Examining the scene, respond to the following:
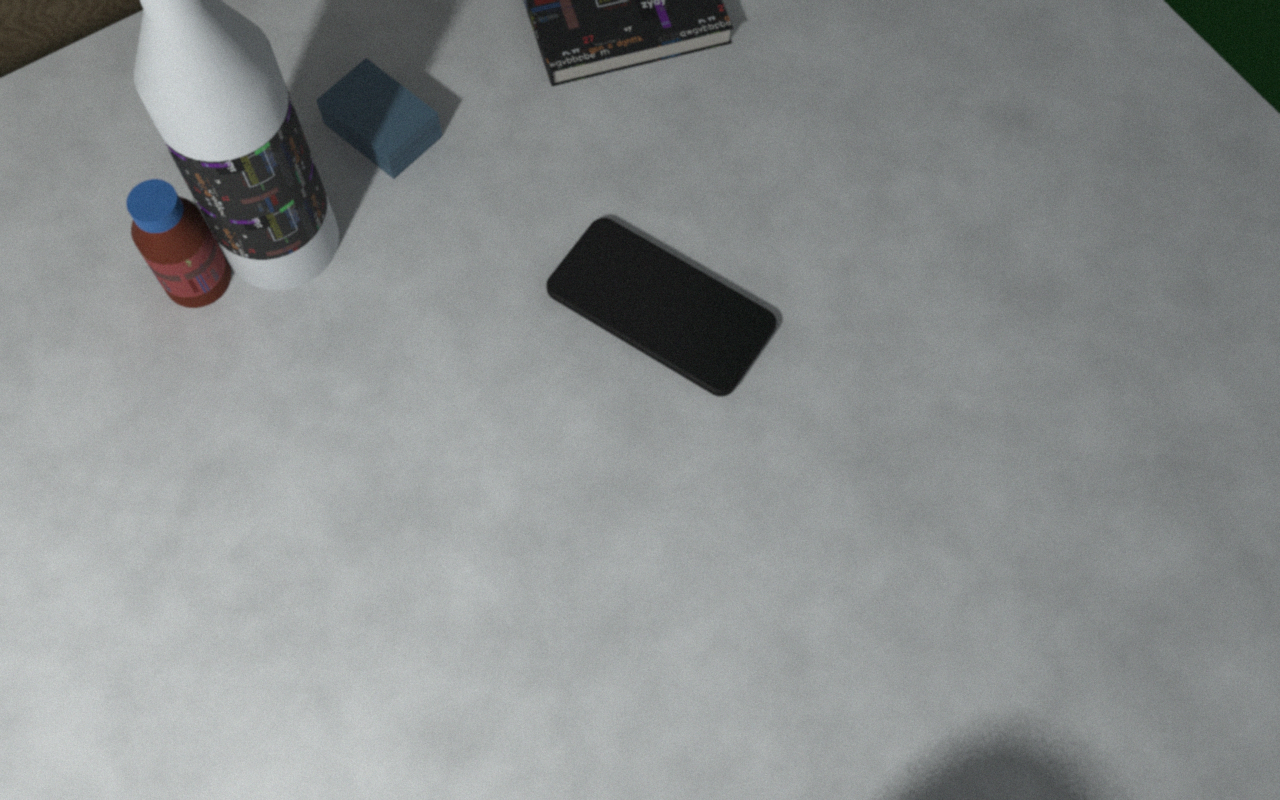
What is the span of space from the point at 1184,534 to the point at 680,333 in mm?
335

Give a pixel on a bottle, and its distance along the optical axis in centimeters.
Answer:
(177,244), 84.0 centimeters

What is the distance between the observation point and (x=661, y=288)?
902 mm

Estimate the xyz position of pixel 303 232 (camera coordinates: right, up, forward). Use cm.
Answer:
(-21.1, 10.5, 86.6)

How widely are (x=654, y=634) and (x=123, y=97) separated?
1.756ft

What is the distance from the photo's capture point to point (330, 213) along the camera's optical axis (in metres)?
0.900

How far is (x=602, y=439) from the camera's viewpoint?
0.867 meters

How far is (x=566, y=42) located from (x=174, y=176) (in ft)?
0.939

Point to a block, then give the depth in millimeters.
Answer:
[380, 118], 932 millimeters

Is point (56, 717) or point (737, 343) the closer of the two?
point (56, 717)

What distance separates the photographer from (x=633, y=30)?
977mm

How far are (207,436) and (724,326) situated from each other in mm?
335

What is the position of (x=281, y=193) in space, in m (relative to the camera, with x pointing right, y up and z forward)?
(-0.213, 0.123, 0.821)

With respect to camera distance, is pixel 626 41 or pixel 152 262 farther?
pixel 626 41

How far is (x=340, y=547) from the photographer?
2.747ft

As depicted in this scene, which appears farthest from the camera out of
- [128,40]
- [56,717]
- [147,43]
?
[128,40]

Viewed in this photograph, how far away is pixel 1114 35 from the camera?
998mm

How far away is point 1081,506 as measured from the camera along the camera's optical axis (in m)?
0.851

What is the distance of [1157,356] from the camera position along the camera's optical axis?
2.931 feet
